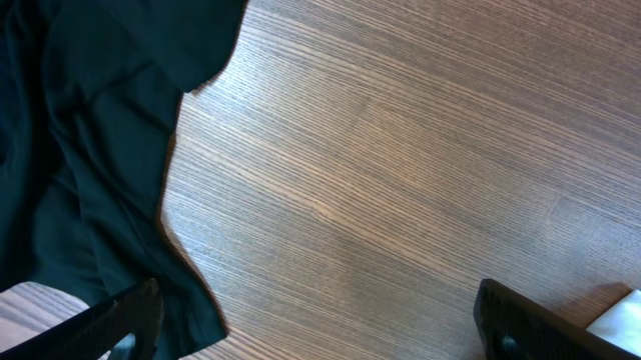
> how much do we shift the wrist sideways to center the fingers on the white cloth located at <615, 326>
23.6 cm to the right
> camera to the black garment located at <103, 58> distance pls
around 23.7 cm
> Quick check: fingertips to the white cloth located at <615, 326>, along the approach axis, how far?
around 11.0 cm
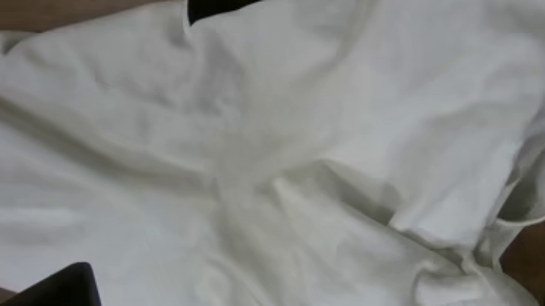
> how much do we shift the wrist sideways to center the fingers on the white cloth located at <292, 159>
2.1 cm to the left
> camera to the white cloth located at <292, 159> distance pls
around 25.3 cm
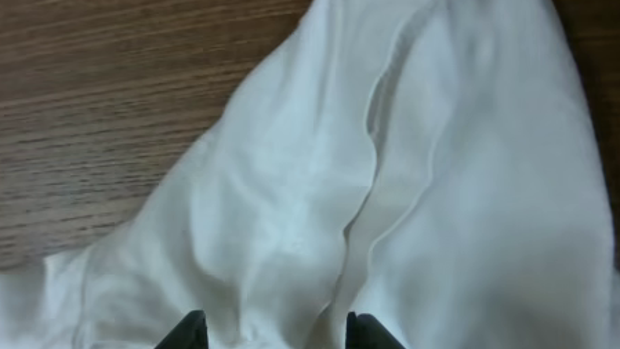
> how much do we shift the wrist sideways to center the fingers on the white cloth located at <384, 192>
2.7 cm to the right
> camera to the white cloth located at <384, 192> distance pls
around 12.6 cm
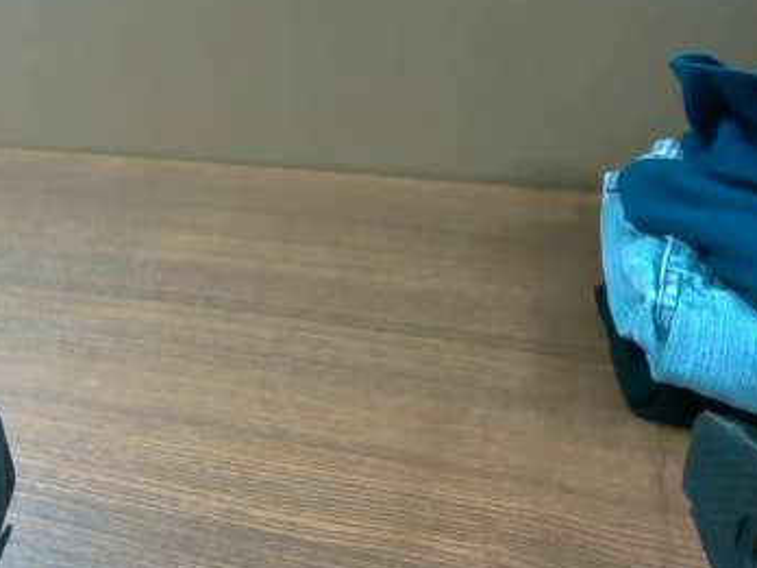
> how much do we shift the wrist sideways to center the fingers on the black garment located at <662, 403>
14.8 cm to the right
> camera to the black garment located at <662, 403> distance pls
around 35.2 cm
